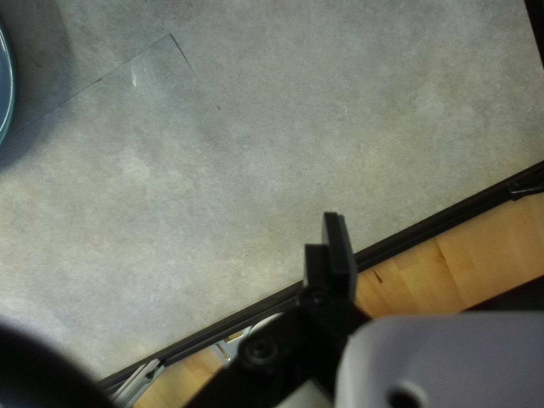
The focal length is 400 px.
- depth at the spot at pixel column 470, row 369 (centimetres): 6.7
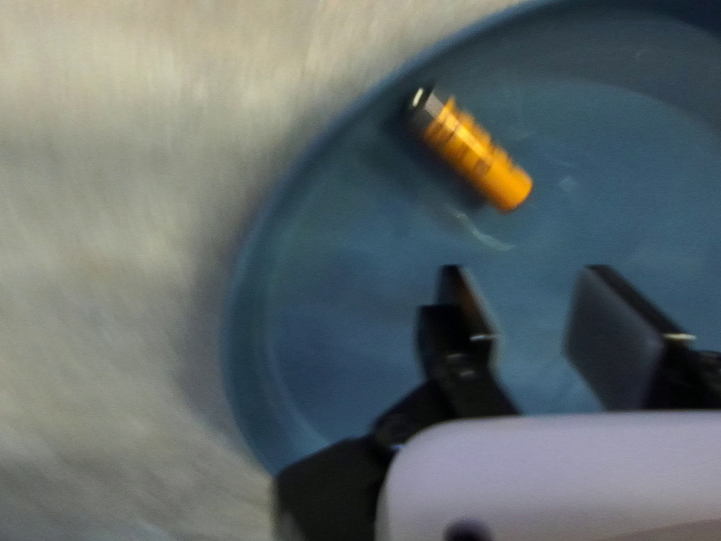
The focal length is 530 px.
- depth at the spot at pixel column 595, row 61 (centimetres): 16.4
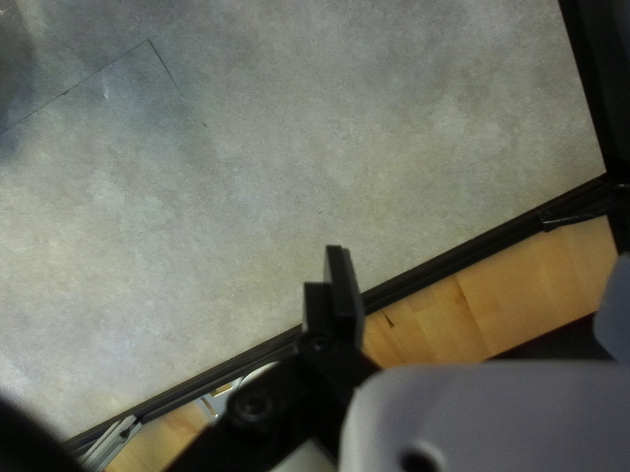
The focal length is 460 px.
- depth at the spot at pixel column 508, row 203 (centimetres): 45.7
